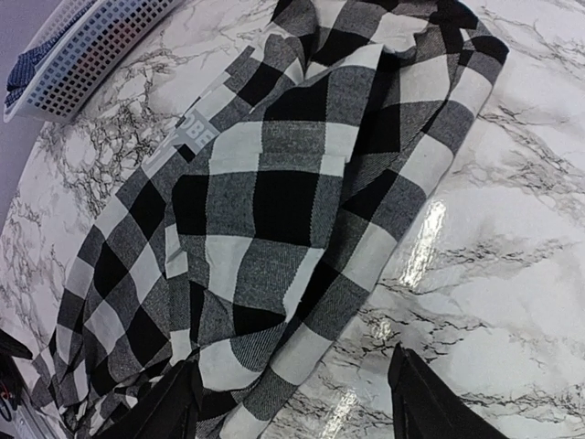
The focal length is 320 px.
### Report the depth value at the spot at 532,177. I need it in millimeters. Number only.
169

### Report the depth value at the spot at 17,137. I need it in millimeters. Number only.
443

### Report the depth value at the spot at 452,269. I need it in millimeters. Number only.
178

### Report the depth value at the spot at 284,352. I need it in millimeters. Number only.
176

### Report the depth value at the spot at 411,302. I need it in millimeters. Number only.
183

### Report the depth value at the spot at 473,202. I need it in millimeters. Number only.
183

